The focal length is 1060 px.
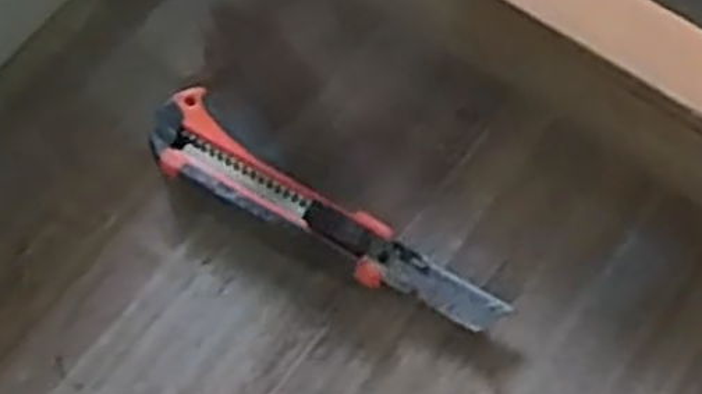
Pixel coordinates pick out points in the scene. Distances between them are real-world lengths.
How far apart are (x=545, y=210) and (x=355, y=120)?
106 millimetres

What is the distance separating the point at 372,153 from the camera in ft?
1.740

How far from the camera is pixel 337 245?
49.6cm

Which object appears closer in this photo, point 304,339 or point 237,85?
point 304,339

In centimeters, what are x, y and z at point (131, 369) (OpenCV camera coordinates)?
(-10.0, 7.9, 49.4)

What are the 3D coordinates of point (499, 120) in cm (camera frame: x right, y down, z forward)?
(7.5, -3.9, 53.4)

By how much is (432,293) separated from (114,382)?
0.494 feet

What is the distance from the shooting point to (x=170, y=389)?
0.488 meters

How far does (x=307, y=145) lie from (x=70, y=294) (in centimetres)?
13.4

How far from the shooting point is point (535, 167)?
0.520m

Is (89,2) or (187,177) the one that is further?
(89,2)

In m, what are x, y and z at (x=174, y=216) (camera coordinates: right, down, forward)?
(-0.085, 0.009, 0.520)

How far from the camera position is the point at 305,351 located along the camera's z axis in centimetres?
48.9

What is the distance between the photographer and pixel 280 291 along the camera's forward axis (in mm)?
500

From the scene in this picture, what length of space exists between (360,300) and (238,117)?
113mm

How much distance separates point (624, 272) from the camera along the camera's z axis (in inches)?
19.35

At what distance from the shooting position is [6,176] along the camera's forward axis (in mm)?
533

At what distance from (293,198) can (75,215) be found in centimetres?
10.9

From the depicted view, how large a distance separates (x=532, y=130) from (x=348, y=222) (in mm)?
107

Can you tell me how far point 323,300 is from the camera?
49.7 cm

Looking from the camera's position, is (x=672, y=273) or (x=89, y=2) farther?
(x=89, y=2)
